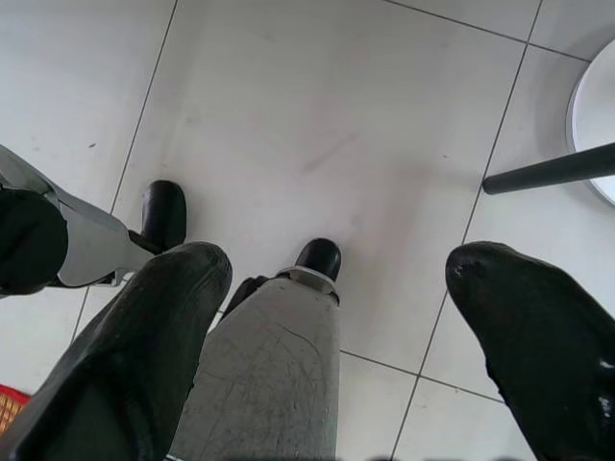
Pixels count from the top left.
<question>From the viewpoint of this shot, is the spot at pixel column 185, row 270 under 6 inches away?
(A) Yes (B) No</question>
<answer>A</answer>
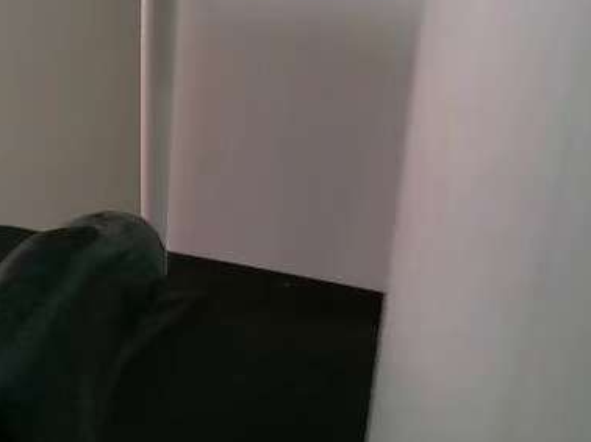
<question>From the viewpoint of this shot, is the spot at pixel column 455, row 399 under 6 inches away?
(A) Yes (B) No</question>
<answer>A</answer>
